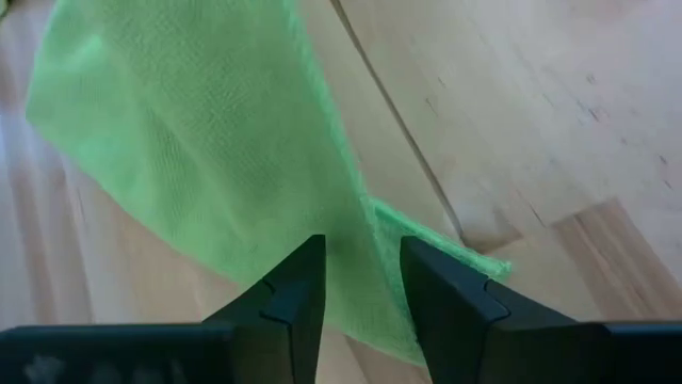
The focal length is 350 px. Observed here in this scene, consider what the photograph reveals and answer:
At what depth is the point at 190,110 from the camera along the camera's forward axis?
14.0cm

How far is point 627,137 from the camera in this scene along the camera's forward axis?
9.7 cm

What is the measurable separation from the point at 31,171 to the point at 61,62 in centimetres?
10.6

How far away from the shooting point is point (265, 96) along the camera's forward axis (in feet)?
0.429

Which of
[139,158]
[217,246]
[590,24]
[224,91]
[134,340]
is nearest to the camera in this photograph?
[134,340]

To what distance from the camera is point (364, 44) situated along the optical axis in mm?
137

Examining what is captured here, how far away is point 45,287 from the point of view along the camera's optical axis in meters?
0.245

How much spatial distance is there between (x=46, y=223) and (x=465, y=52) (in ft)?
0.977

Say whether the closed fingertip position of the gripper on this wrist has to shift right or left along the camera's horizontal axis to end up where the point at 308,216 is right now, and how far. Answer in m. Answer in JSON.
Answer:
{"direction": "left", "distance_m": 0.022}

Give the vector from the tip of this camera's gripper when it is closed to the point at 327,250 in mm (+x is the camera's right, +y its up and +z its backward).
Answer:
(-15, -3, -18)

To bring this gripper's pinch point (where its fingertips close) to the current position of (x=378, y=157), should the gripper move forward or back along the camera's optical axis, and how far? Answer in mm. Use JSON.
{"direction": "forward", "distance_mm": 22}

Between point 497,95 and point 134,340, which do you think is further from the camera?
point 497,95

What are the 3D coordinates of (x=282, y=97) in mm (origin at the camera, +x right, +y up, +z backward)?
(-21, 35, -129)

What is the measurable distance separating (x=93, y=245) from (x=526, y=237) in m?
0.244

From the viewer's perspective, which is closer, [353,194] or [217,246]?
[353,194]

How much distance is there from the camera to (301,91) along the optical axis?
128 mm

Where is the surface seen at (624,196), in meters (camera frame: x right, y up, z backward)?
(0.081, -0.002, -0.096)

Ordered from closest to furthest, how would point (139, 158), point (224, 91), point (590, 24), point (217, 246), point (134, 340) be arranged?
point (134, 340)
point (590, 24)
point (224, 91)
point (217, 246)
point (139, 158)

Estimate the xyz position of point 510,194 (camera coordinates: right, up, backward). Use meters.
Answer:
(0.055, -0.001, -0.110)

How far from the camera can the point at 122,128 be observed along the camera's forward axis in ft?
0.630

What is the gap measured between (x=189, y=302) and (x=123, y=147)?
0.307 feet

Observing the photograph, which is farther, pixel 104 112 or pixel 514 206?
pixel 104 112

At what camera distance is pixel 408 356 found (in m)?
0.120

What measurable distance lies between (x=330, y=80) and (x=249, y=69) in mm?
33

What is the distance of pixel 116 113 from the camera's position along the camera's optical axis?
7.64 inches

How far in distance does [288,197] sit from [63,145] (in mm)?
187

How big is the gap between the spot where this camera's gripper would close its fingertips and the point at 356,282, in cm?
1.9
